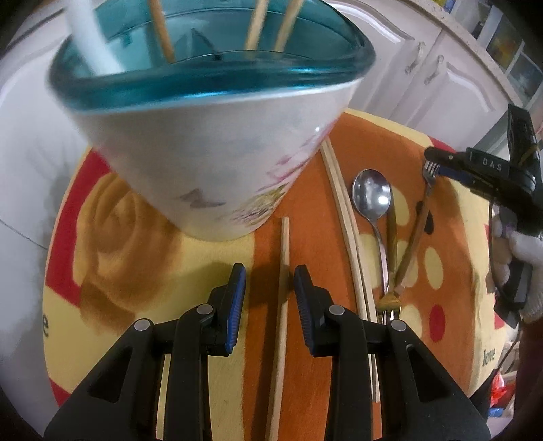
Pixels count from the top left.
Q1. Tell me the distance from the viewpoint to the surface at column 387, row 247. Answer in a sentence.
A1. From the lens, the surface at column 387, row 247 is about 14.9 cm away.

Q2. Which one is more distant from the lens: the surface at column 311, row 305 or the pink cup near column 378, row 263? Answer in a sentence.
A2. I don't see any pink cup in this image.

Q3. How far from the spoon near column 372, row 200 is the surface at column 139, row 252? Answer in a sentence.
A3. The surface at column 139, row 252 and the spoon near column 372, row 200 are 17.4 cm apart.

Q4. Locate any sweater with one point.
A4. I'd need a view that shows the sweater, and this one doesn't.

